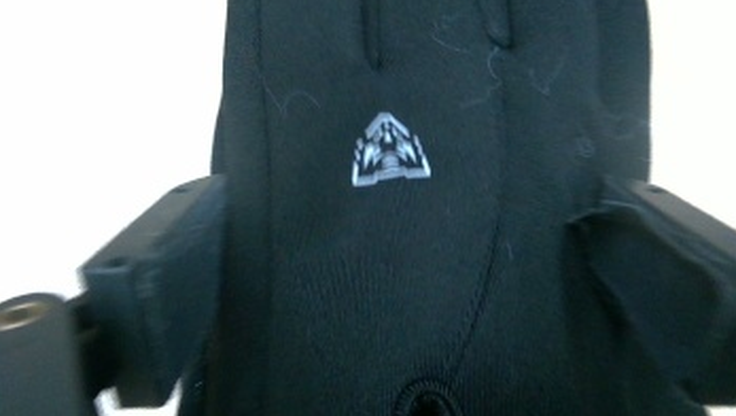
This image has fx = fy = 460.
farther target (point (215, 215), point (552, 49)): point (552, 49)
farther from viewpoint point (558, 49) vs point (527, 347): point (558, 49)
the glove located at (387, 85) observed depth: 113 millimetres
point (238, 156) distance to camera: 107 millimetres
